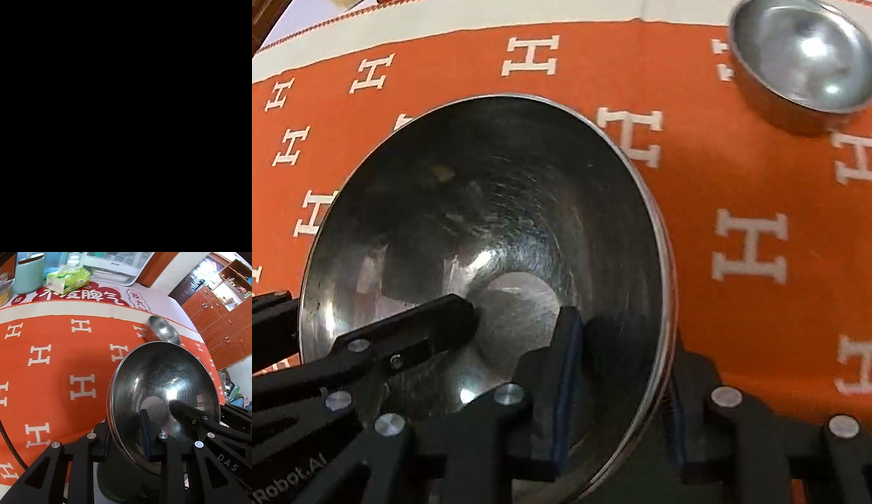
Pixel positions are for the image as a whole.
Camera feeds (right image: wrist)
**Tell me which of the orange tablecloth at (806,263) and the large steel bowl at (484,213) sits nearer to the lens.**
large steel bowl

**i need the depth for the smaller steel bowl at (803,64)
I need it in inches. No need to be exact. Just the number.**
8

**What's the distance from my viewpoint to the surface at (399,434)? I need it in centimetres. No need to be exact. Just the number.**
7

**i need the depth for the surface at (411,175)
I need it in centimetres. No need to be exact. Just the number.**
13

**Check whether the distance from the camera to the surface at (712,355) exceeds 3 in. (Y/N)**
Y

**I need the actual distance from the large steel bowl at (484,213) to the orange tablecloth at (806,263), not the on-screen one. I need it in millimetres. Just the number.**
187

